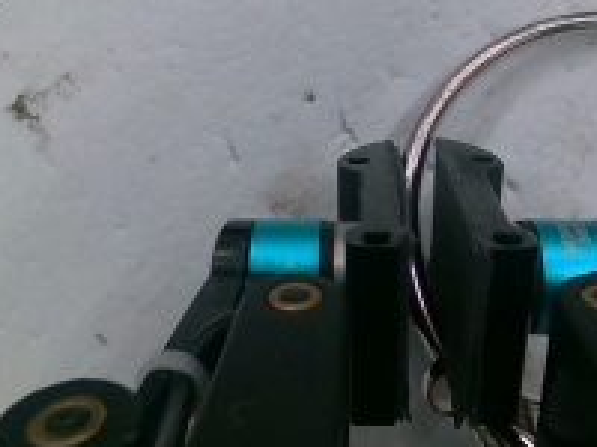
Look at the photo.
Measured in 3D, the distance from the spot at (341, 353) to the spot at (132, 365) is 6.0 centimetres.
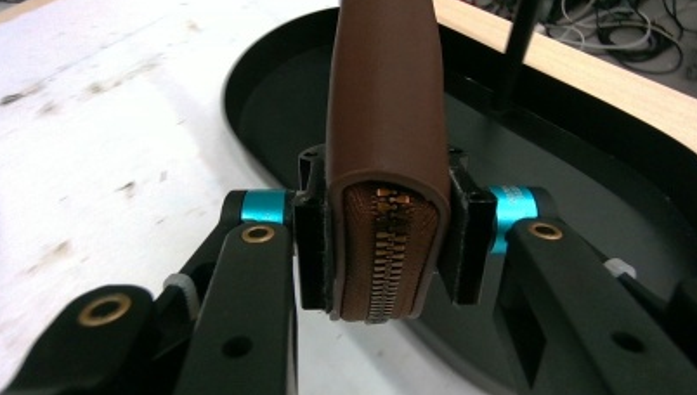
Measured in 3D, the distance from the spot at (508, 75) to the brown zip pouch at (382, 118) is 16.2 centimetres.
